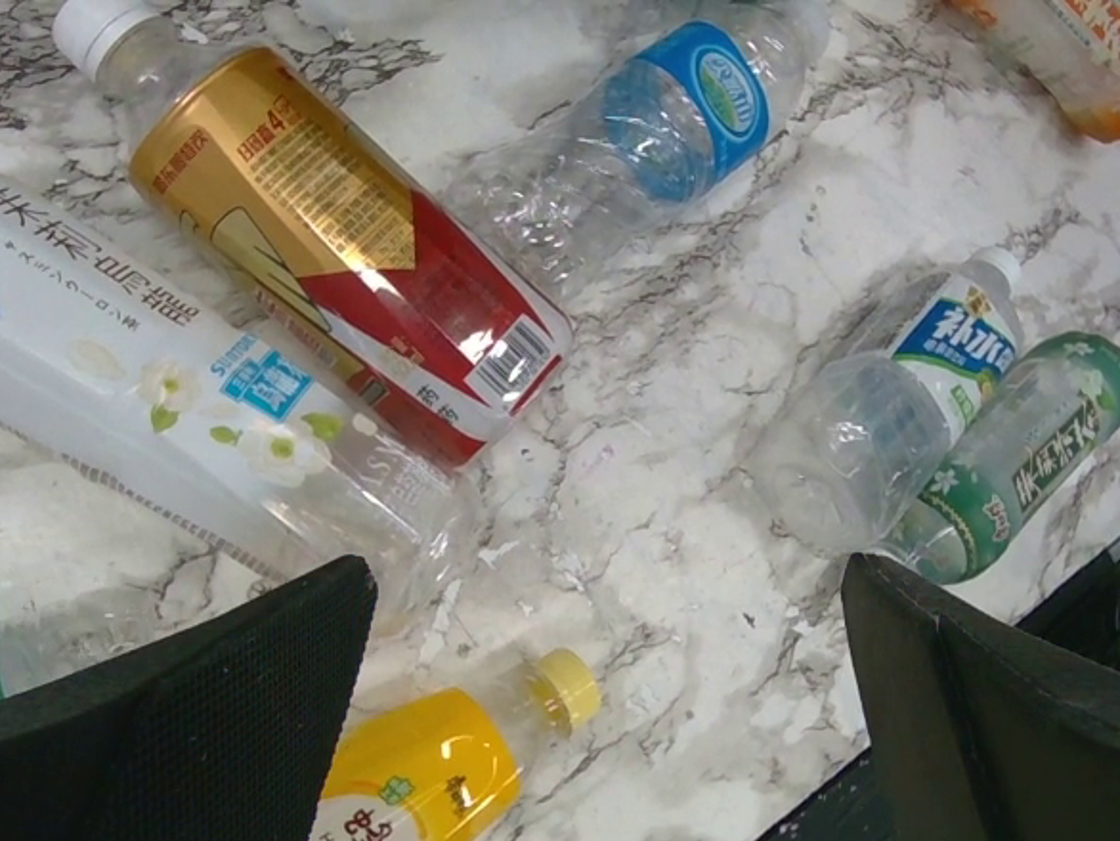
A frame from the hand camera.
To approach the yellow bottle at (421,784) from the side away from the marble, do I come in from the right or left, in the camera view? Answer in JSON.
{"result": "left"}
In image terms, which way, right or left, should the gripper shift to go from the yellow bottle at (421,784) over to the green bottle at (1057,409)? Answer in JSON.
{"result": "right"}
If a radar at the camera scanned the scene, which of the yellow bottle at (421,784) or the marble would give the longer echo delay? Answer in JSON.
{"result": "the marble"}
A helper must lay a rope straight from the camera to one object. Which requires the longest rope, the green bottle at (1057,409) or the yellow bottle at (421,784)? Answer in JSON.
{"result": "the green bottle"}
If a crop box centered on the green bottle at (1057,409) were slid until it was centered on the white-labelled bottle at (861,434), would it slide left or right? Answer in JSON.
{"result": "left"}
